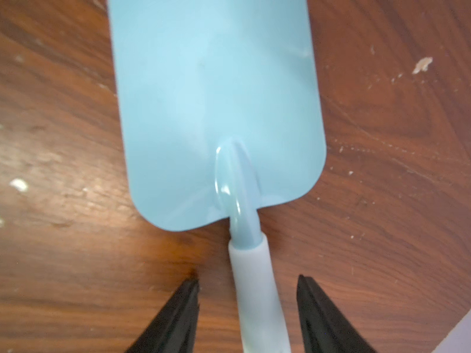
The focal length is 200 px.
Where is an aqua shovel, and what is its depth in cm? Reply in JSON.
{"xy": [212, 106], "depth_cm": 6.8}
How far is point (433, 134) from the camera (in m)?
0.113
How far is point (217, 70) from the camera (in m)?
0.066
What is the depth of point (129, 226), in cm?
8.0
